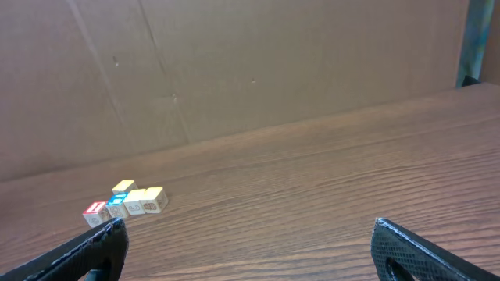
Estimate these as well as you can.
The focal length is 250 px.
Where along the depth axis is the white block at (133, 200), counting from the camera (cm)? No need to be exact. 41
For this image, determine the depth of the whitish block at (155, 201). In cm, please. No need to be exact. 41
Give your best guess for how wide the whitish block at (155, 201) is. In cm, please. No need to be exact. 4
